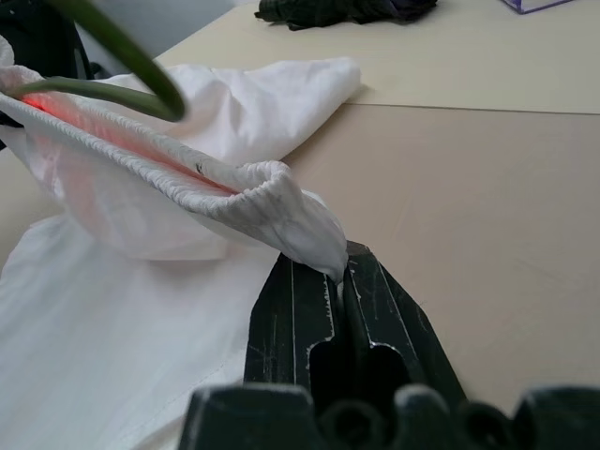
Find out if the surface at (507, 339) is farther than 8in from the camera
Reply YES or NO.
NO
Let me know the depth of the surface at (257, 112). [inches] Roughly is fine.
11in
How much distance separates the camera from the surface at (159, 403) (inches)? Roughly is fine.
7in
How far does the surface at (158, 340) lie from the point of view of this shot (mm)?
205mm
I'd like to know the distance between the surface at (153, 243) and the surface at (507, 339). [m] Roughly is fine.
0.17m
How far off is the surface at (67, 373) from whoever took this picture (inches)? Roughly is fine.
8in
